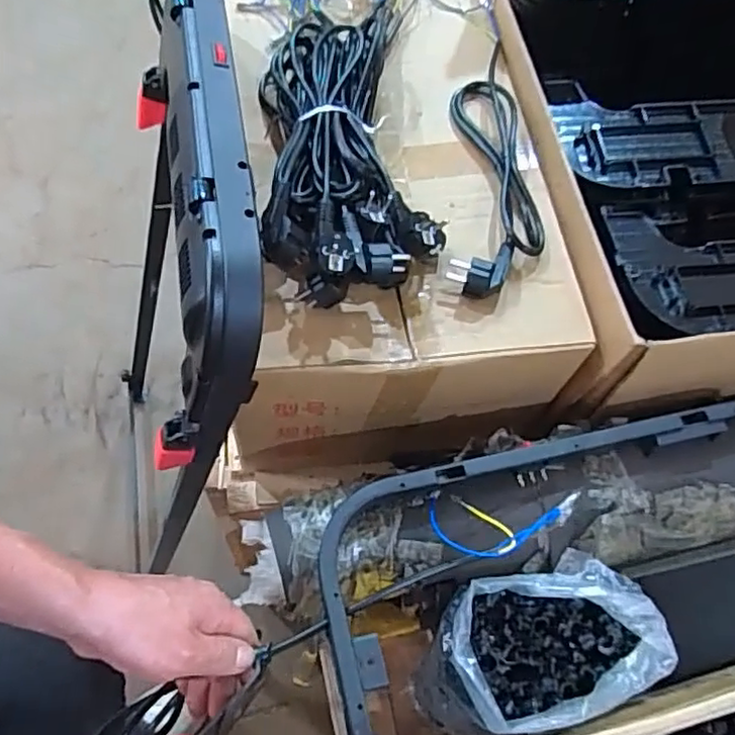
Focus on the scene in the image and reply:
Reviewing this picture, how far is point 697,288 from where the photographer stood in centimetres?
66.9

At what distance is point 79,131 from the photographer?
6.274 feet

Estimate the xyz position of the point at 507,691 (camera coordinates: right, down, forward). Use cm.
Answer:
(11.6, 27.0, 55.0)

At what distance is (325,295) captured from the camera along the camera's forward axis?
57.2cm

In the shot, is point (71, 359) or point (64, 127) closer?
point (71, 359)

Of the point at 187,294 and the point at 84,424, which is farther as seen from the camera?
the point at 84,424

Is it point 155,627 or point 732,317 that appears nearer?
point 155,627

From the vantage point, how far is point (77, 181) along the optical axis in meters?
1.759

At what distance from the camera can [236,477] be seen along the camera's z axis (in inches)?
31.15

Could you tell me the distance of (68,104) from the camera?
2001 millimetres

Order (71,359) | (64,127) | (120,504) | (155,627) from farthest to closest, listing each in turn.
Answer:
(64,127) > (71,359) > (120,504) > (155,627)

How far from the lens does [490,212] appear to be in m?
0.670

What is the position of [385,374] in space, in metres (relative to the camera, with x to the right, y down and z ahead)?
(0.016, 0.006, 0.580)

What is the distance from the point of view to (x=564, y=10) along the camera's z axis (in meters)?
0.724

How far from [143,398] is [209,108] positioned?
1065mm

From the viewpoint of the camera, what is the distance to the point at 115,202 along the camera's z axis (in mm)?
1763

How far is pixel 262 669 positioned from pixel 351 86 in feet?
1.859

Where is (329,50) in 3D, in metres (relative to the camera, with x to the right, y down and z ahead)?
(-0.041, -0.338, 0.697)

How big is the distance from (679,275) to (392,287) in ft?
0.980

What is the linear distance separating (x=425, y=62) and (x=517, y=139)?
147 millimetres

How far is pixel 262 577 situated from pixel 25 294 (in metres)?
1.379

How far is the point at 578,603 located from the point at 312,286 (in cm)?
37.1

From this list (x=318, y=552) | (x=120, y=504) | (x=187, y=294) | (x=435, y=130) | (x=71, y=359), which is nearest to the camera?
(x=187, y=294)
